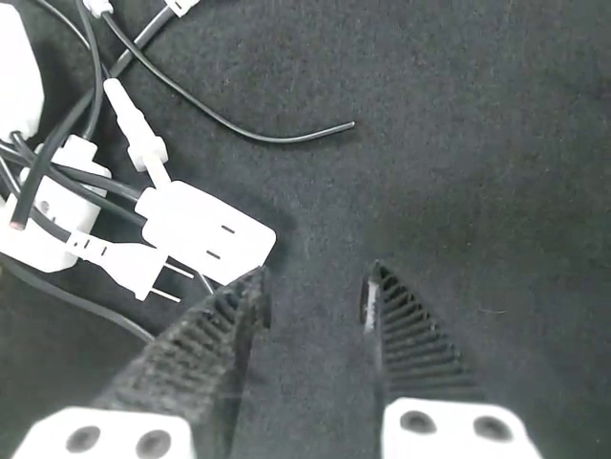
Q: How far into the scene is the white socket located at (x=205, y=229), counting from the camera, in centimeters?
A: 18 cm
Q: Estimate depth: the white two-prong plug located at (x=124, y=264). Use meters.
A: 0.18 m
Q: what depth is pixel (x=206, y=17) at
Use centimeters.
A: 19 cm
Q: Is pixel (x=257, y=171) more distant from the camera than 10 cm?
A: yep
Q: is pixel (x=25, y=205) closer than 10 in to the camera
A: yep
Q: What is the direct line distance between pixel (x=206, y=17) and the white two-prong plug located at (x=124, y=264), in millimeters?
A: 113 mm
